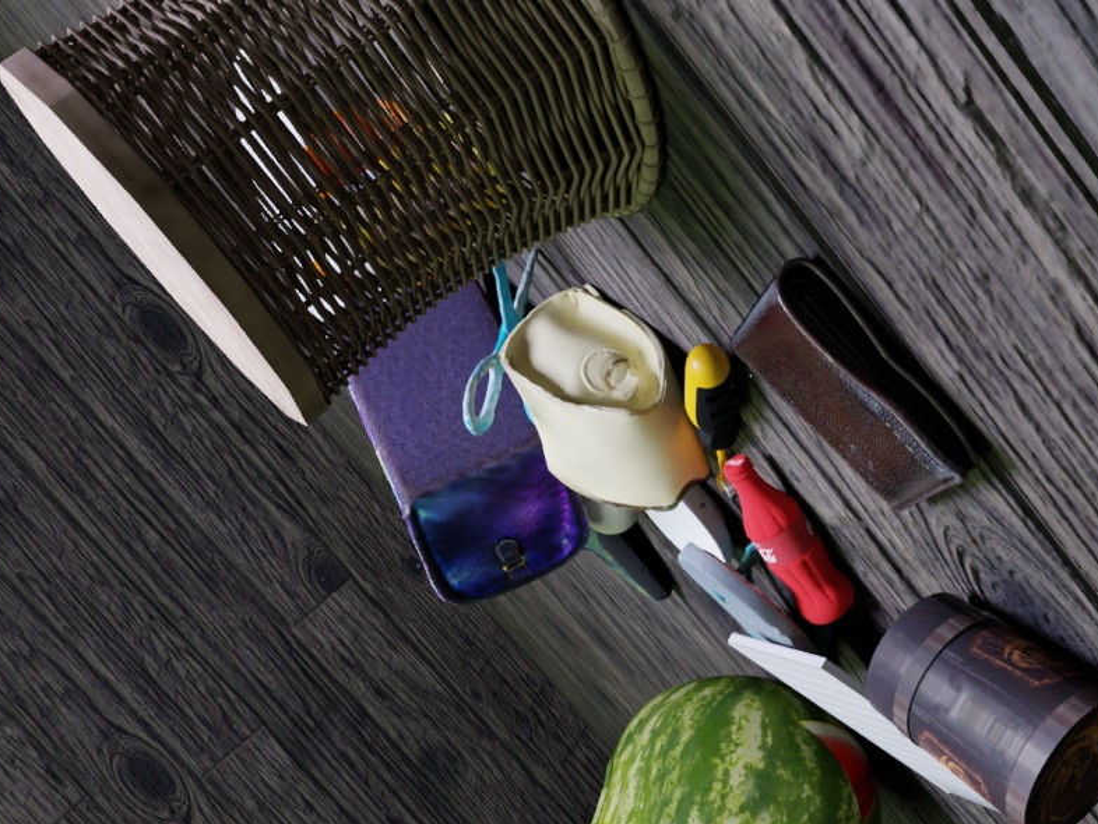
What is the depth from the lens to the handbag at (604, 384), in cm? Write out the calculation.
Edge pixels: (557, 293), (654, 510)
Real span across the view ~ 14.8 cm
Span in pixels = sqrt((654 - 557)**2 + (510 - 293)**2) = 238 px
Focal length ~ 1280 px
Distance = focal length * real span / span in pixels = 1280 * 14.8 / 238 = 79.6 cm
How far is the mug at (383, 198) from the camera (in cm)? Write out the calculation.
Edge pixels: (383, 95), (383, 293)
Real span across the view ~ 12.9 cm
Span in pixels = 293 - 95 = 198 px
Distance = focal length * real span / span in pixels = 1280 * 12.9 / 198 = 83.4 cm
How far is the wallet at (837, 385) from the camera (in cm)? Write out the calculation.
Edge pixels: (763, 292), (958, 484)
Real span across the view ~ 12.4 cm
Span in pixels = sqrt((958 - 763)**2 + (484 - 292)**2) = 274 px
Distance = focal length * real span / span in pixels = 1280 * 12.4 / 274 = 57.9 cm
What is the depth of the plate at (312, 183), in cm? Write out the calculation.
Edge pixels: (238, 55), (331, 312)
Real span across the view ~ 22.7 cm
Span in pixels = sqrt((331 - 238)**2 + (312 - 55)**2) = 273 px
Distance = focal length * real span / span in pixels = 1280 * 22.7 / 273 = 106.4 cm
